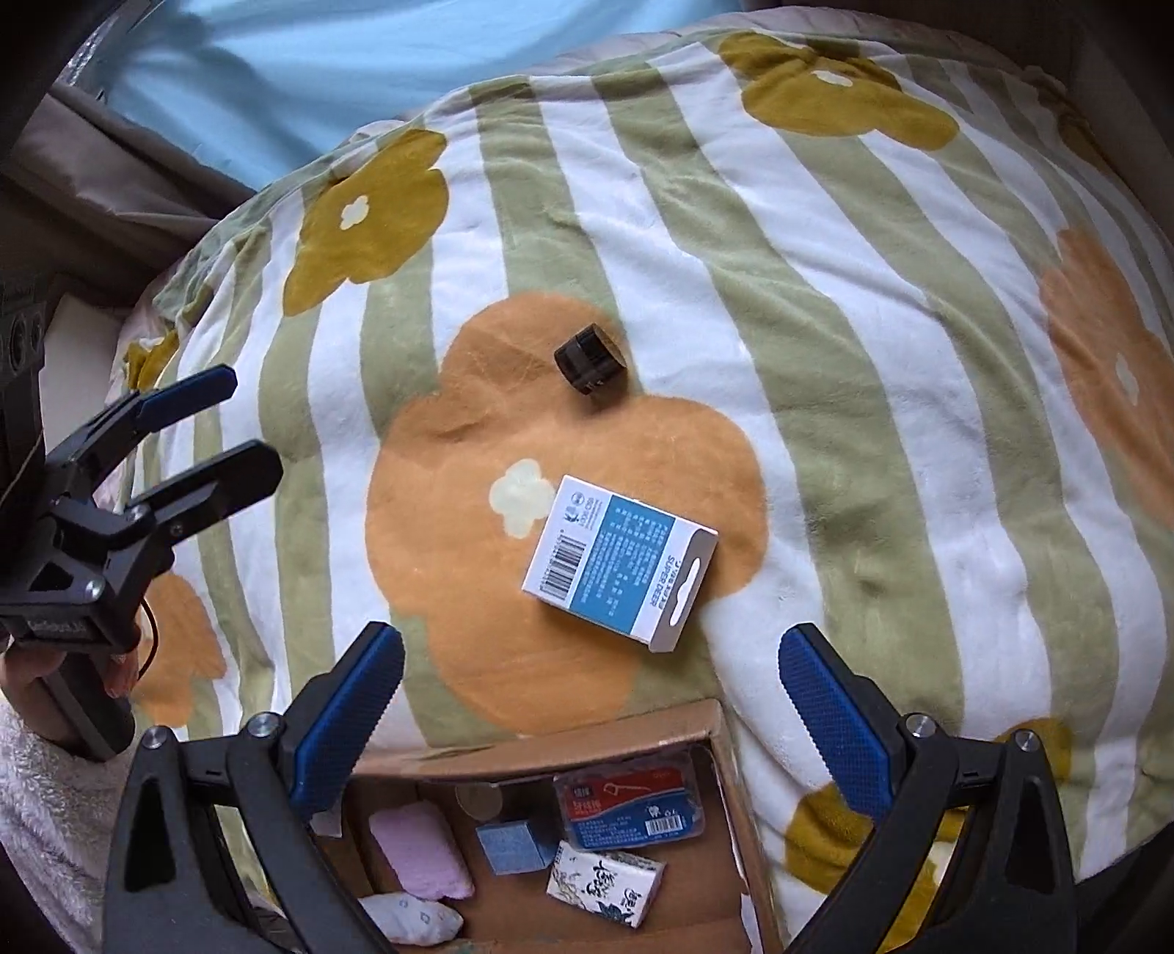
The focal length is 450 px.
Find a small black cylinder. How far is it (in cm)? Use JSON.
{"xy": [588, 360], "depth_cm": 25.1}
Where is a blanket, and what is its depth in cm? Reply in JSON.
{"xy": [843, 366], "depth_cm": 21.9}
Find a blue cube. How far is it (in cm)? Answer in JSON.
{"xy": [509, 847], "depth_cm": 20.3}
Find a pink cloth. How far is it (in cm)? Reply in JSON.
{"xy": [422, 859], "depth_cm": 21.8}
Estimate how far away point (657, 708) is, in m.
0.217
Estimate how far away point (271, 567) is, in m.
0.323
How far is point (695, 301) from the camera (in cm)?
25.7
